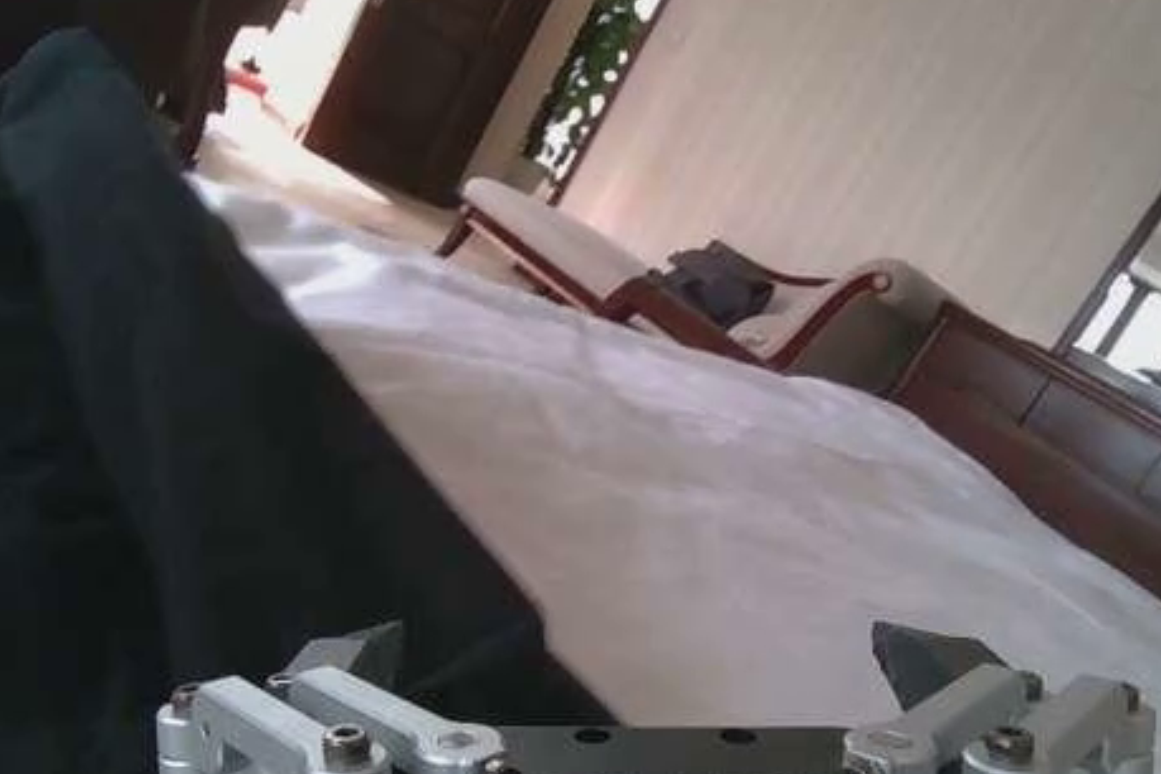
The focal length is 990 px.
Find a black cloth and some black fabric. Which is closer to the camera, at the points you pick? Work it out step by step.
Black cloth: pixel (140, 494), depth ≈ 29.1 cm
Black fabric: pixel (714, 279), depth ≈ 351.3 cm
Comparison: 29.1 < 351.3
Closer to the camera: black cloth
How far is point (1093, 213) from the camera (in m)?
3.277
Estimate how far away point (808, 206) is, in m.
3.940
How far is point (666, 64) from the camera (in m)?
4.478
